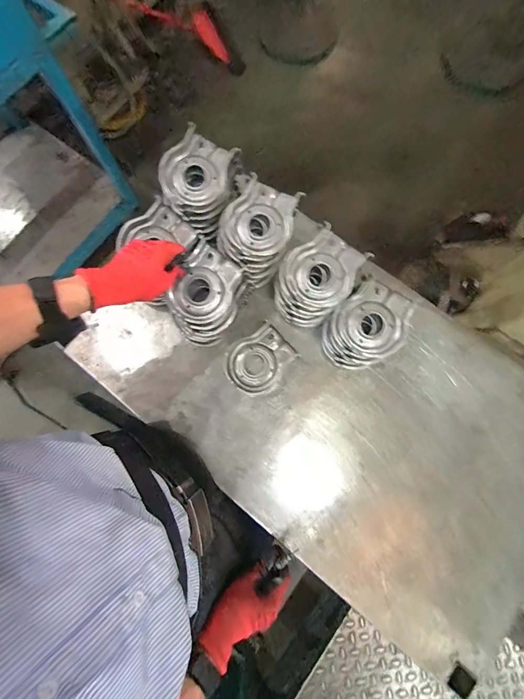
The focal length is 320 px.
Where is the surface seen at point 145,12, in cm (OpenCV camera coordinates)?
(-54.6, -157.7, 148.2)

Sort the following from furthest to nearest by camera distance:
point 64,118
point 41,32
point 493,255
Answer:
point 64,118
point 493,255
point 41,32

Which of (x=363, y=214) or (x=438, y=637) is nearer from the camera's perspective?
(x=438, y=637)

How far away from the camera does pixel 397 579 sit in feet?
1.65

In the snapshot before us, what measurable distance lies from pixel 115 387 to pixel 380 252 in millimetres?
1622

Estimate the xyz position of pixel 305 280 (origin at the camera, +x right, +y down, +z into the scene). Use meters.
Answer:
(0.071, -0.111, 0.510)

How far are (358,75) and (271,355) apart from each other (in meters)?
1.87

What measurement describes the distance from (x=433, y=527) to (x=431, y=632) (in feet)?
0.51

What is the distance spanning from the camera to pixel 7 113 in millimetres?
1347

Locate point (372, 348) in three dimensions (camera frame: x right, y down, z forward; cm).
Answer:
(17.9, -0.1, 51.2)

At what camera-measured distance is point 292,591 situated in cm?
116.7

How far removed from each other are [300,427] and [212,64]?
2072 millimetres

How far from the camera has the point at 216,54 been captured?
1691 millimetres

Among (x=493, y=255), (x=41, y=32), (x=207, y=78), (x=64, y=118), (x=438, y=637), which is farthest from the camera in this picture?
(x=207, y=78)

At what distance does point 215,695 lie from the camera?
792 mm

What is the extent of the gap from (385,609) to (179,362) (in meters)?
0.52

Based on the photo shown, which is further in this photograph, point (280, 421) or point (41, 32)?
point (41, 32)

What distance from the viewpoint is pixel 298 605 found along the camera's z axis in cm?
109.7

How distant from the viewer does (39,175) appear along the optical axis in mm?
1315

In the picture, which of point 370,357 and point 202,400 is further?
point 202,400

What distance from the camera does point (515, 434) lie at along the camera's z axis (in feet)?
1.77

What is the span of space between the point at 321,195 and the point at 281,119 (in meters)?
0.46

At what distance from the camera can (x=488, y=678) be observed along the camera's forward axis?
83.9 cm
